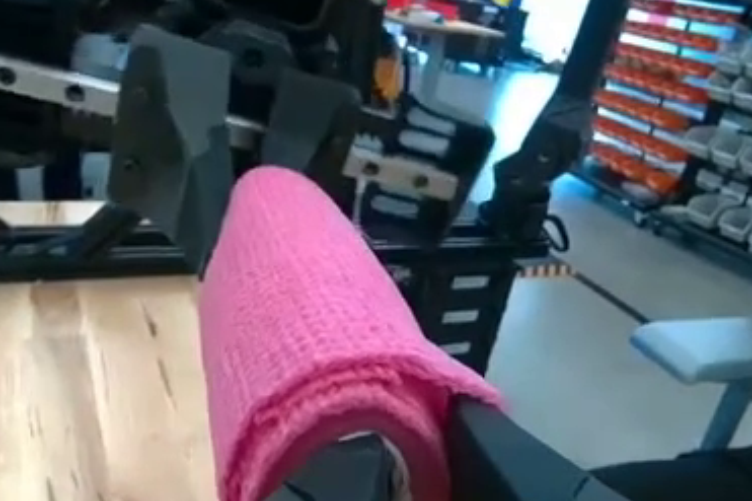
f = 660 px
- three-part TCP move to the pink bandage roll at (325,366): Left by 15mm, up by 16mm and back by 10mm.
